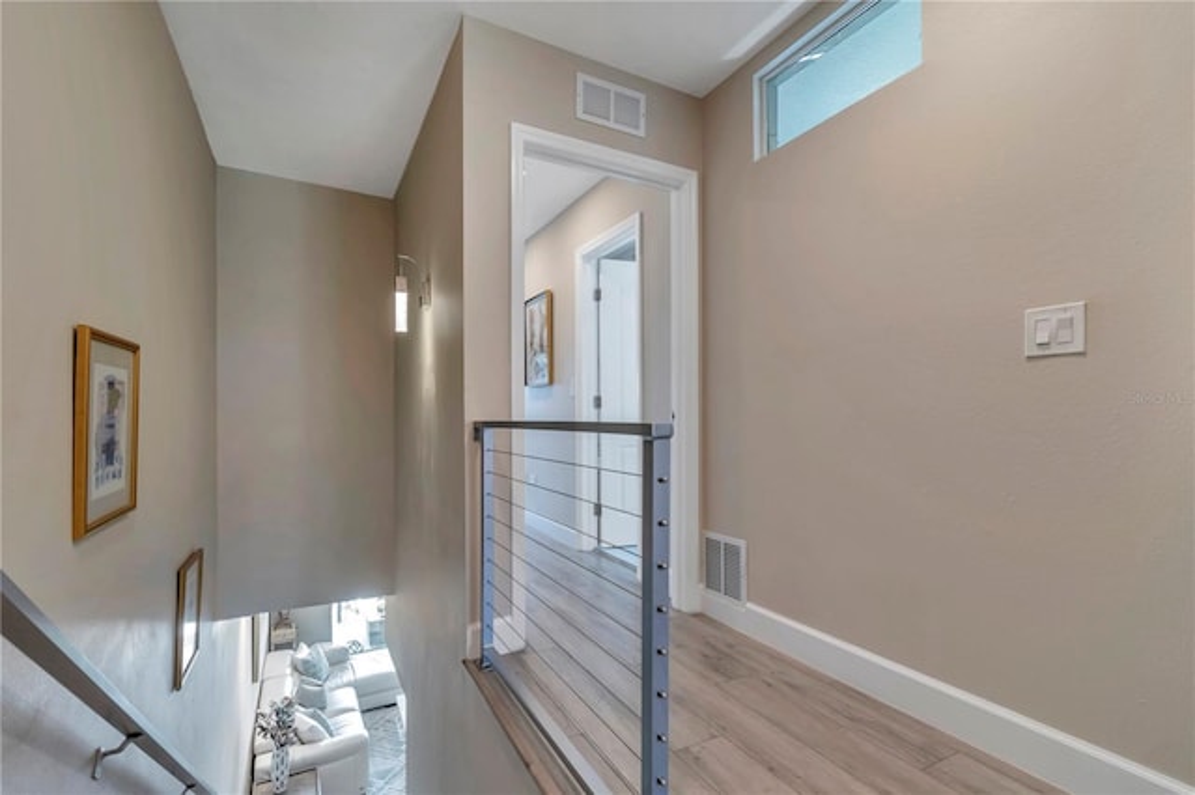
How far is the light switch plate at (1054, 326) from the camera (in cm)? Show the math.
Endpoints: (1023, 330), (1085, 330)
Physical size ≈ 16.9 cm
Apparent size = 1085 − 1023 = 62 px
Focal length ≈ 530 px
Depth = focal length × physical size / apparent size = 530 × 16.9 / 62 = 144.5 cm
